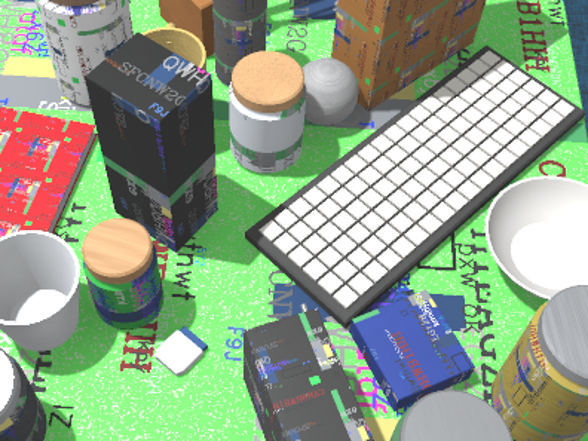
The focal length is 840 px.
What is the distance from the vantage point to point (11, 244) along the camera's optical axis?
0.69 meters

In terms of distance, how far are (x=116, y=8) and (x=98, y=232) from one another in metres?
0.23

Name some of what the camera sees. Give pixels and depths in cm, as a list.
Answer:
- jar (122, 273): 65.4 cm
- box (156, 138): 64.4 cm

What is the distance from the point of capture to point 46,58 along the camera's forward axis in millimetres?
907

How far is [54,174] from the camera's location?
2.634 ft

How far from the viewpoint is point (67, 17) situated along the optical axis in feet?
2.51

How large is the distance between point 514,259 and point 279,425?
310 millimetres

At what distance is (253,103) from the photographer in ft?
2.46

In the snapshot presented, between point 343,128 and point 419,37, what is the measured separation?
0.381ft

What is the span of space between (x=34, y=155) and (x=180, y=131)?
0.744 ft

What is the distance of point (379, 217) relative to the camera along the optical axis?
791 millimetres

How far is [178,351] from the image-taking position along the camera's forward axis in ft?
2.34

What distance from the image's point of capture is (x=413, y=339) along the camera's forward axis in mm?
712

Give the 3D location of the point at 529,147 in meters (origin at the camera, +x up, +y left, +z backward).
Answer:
(0.072, -0.232, -0.847)

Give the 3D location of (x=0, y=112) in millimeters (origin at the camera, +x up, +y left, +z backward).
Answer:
(110, 297, -843)
